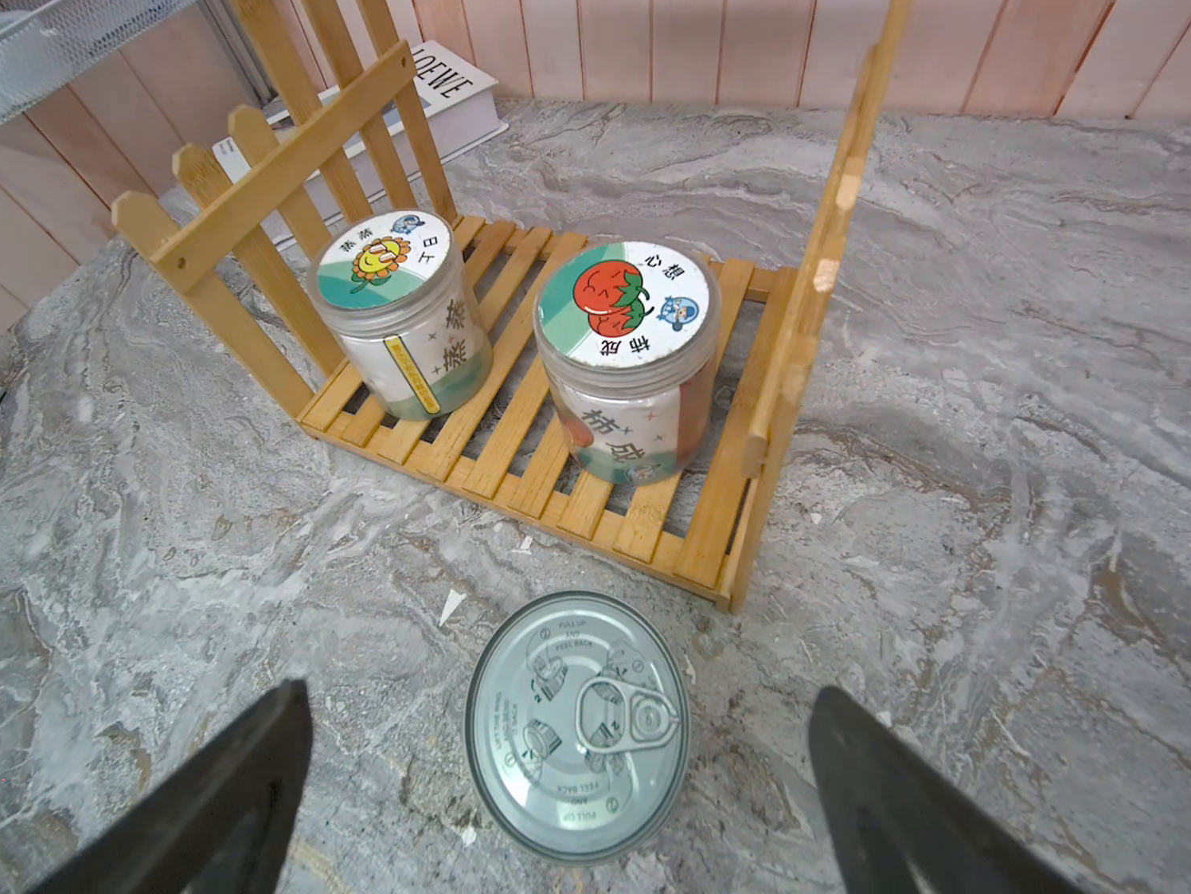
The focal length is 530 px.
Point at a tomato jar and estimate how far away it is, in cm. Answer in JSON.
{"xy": [627, 311], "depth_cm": 23.7}
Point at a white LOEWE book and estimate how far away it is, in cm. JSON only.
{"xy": [453, 88], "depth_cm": 54.2}
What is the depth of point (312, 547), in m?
0.327
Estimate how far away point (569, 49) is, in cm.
58.0
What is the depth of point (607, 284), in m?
0.250
